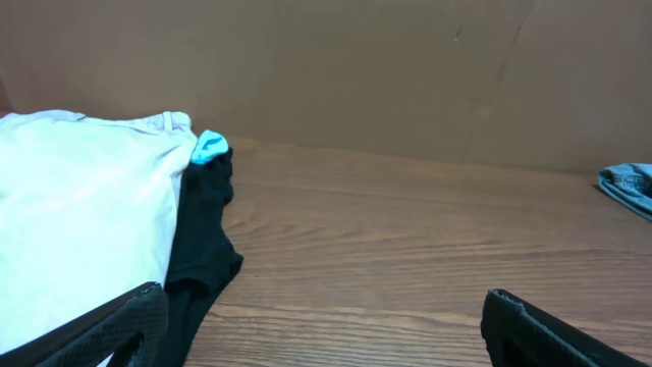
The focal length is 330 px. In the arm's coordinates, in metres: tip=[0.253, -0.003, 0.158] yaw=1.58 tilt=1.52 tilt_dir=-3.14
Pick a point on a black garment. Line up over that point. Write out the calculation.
Black garment: pixel (204, 245)
Going straight down, the gripper lands: below the image
Gap right in the image ≈ -0.098 m
Gap up in the image ≈ 0.186 m
Image right, in the arm's axes = (cos(yaw), sin(yaw)) = (cos(1.58), sin(1.58)) = (-0.009, 1.000)
Image up, in the arm's axes = (-sin(yaw), cos(yaw)) = (-1.000, -0.009)
Move = gap right · image right + gap up · image up = -0.098 · (-0.009, 1.000) + 0.186 · (-1.000, -0.009) = (-0.185, -0.100) m
New position = tip + move = (0.253, -0.003) + (-0.185, -0.100) = (0.068, -0.103) m
Length of the move = √((-0.185)² + (-0.100)²) = 0.210 m
Lined up already (within 0.02 m)? 0.210 ≥ 0.02, so no
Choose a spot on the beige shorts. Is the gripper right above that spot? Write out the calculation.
Beige shorts: pixel (82, 204)
Going straight down, the gripper lands: below the image
Gap right in the image ≈ -0.207 m
Gap up in the image ≈ 0.183 m
Image right, in the arm's axes = (cos(yaw), sin(yaw)) = (cos(1.58), sin(1.58)) = (-0.009, 1.000)
Image up, in the arm's axes = (-sin(yaw), cos(yaw)) = (-1.000, -0.009)
Move = gap right · image right + gap up · image up = -0.207 · (-0.009, 1.000) + 0.183 · (-1.000, -0.009) = (-0.181, -0.209) m
New position = tip + move = (0.253, -0.003) + (-0.181, -0.209) = (0.072, -0.212) m
Length of the move = √((-0.181)² + (-0.209)²) = 0.276 m
Lined up (within 0.02 m)? 0.276 ≥ 0.02, so no
